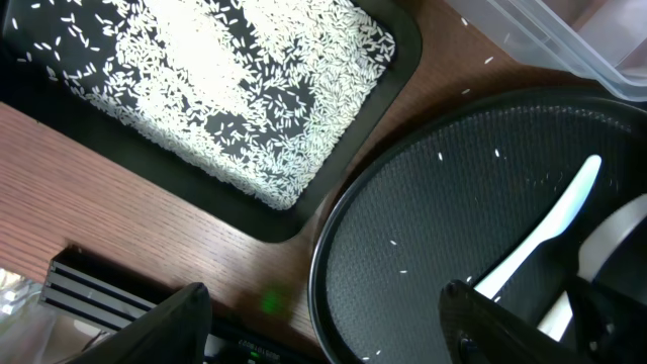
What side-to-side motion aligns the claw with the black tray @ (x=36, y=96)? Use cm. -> About 21.2 centimetres left.
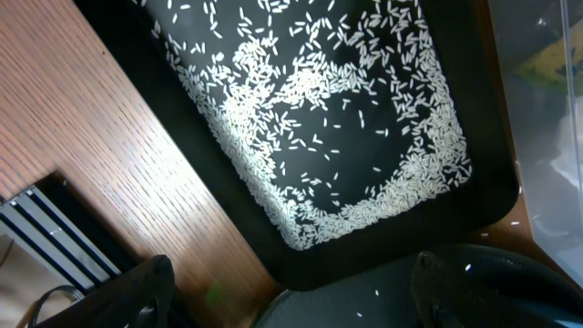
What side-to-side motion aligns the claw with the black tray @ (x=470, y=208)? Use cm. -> About 13.4 centimetres right.
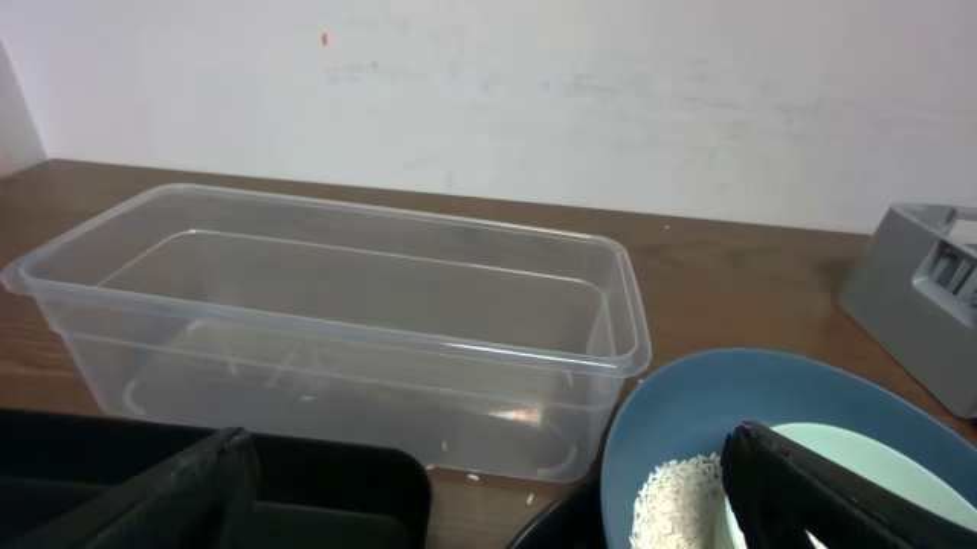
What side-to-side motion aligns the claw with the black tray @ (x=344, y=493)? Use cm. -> About 7.3 centimetres left.
